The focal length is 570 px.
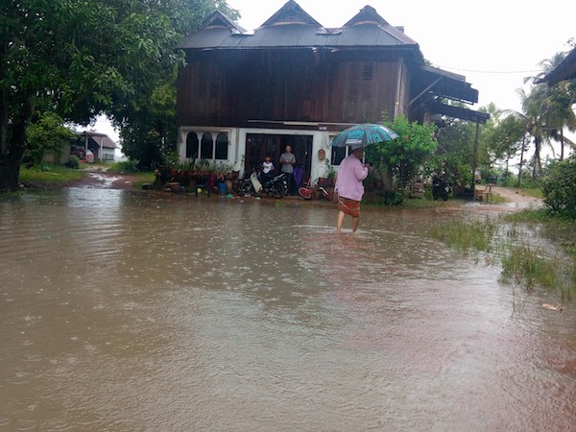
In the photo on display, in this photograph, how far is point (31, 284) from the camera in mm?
5766

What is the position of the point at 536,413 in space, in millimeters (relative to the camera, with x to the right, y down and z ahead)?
(1406, 1117, 3232)

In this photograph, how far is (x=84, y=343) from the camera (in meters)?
4.12

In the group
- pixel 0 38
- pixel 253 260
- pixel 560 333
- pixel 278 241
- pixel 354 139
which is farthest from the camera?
pixel 0 38

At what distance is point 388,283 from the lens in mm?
6510

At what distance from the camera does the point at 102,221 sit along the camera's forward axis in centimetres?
1119

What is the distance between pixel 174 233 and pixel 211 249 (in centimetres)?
170

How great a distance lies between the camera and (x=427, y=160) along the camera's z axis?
19133 mm

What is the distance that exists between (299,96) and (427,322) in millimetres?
17580

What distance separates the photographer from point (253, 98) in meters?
22.2

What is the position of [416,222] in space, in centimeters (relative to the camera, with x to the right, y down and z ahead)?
(314, 15, 1400)

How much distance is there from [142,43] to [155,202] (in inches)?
187

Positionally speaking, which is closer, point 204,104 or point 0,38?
point 0,38

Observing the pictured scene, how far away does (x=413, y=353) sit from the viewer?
13.6ft

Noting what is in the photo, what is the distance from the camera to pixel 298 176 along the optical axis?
21202mm

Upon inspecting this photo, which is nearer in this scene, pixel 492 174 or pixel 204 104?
pixel 204 104

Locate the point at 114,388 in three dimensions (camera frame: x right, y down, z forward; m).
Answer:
(-1.02, 1.02, 3.38)

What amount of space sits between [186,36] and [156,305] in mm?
20002

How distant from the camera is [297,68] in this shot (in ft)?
71.4

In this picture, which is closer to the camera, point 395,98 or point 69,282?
point 69,282

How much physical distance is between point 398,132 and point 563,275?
11424mm

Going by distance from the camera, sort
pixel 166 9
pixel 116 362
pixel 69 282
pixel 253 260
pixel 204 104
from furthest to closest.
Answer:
1. pixel 204 104
2. pixel 166 9
3. pixel 253 260
4. pixel 69 282
5. pixel 116 362

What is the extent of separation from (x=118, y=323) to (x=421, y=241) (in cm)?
677
